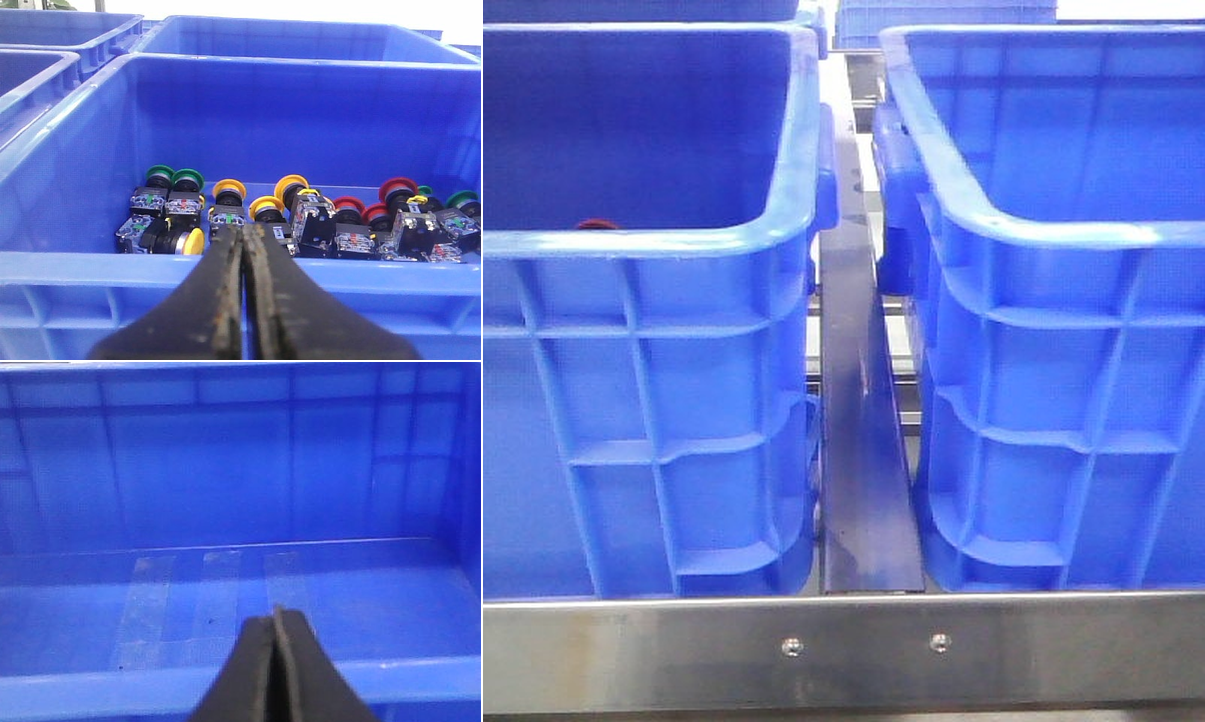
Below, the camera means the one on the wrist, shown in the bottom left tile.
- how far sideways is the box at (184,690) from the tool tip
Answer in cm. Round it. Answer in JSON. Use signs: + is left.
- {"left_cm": 2}
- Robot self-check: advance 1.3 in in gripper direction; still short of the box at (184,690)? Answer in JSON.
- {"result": false}
